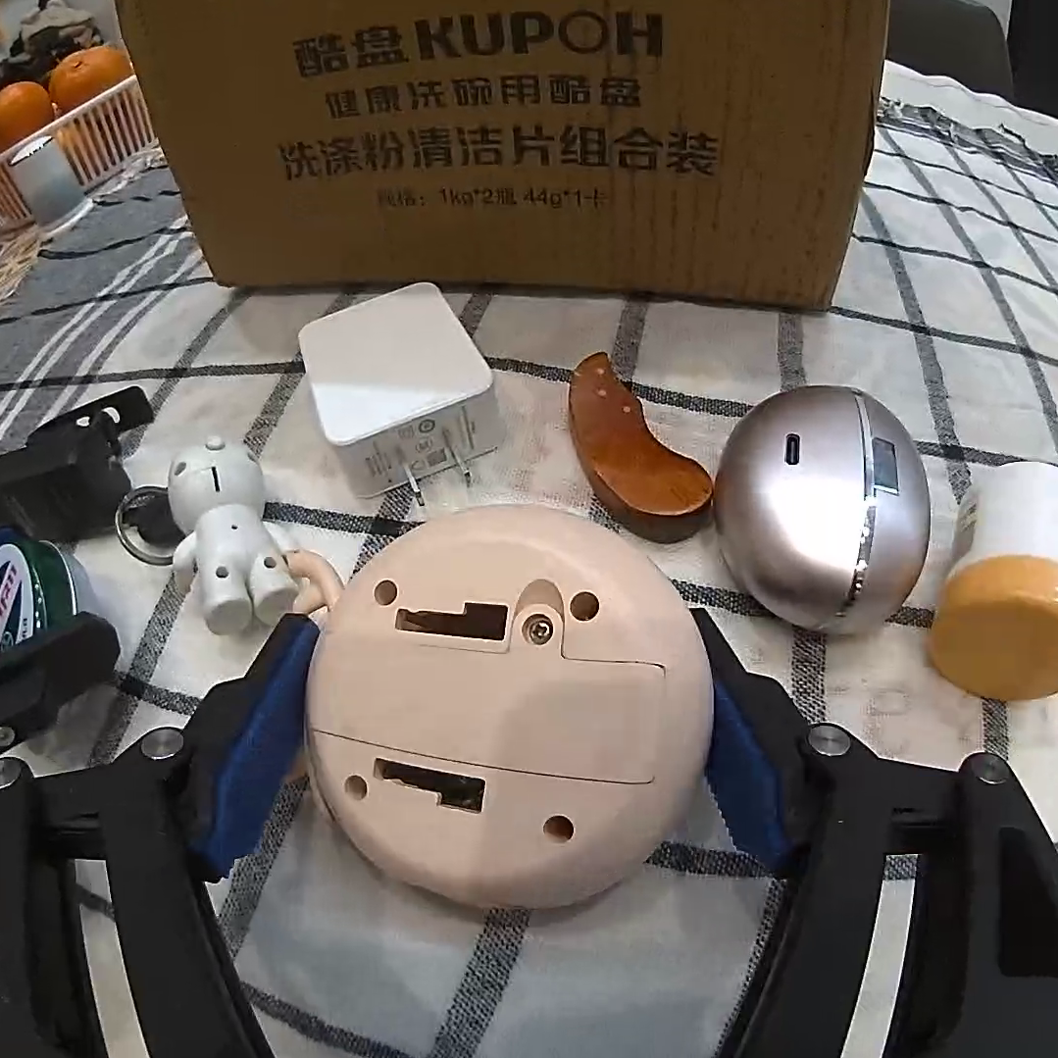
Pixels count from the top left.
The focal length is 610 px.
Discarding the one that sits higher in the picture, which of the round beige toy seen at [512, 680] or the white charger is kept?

the round beige toy

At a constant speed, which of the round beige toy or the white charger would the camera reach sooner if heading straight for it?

the round beige toy

